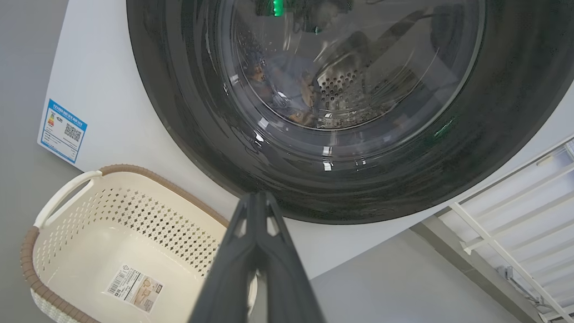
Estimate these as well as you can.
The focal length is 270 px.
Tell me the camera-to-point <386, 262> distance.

108.3 cm

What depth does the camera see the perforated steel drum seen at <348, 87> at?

36.2 cm

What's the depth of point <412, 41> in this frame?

31.6 cm

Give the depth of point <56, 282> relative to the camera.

36.2 cm

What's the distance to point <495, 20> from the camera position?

27.2 cm

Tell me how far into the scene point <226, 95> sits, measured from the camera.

35.1 cm

